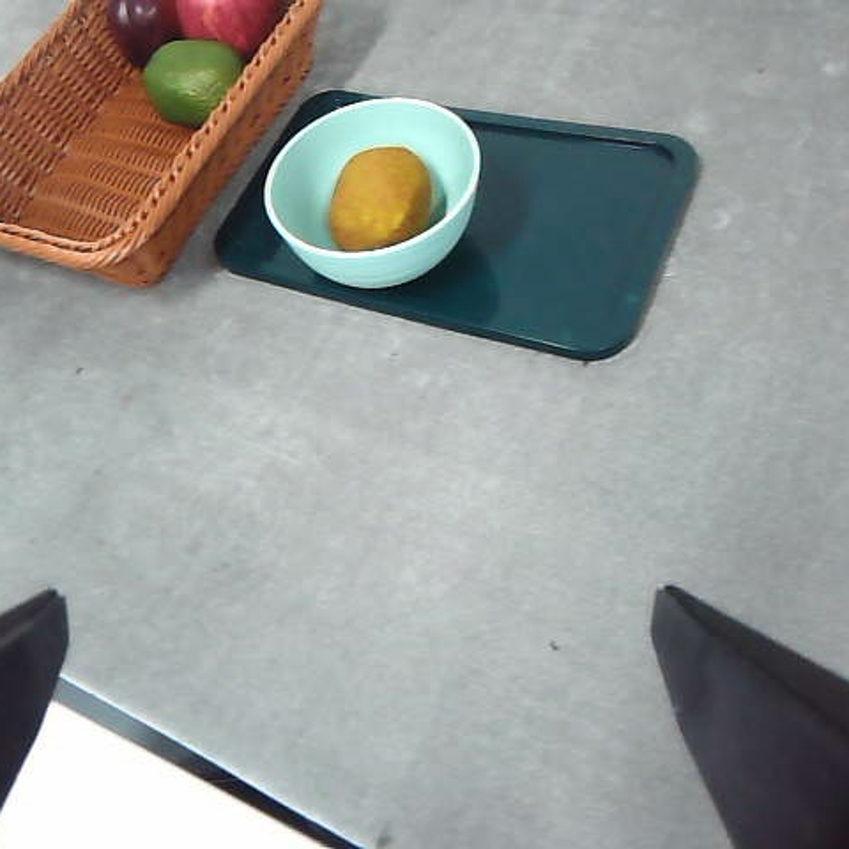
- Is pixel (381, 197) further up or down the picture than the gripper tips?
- Pixel (381, 197) is further up in the picture.
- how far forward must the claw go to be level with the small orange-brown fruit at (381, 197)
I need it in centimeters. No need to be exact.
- Close to 35 centimeters.
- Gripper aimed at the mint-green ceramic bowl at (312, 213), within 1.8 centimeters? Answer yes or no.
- no
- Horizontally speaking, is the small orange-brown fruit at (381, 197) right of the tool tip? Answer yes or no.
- yes
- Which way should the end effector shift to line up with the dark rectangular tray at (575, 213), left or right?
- Right, no doubt.
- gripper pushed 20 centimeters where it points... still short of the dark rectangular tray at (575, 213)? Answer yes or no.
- yes
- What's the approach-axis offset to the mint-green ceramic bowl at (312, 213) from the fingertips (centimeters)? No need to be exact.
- 39 centimeters along the approach axis.
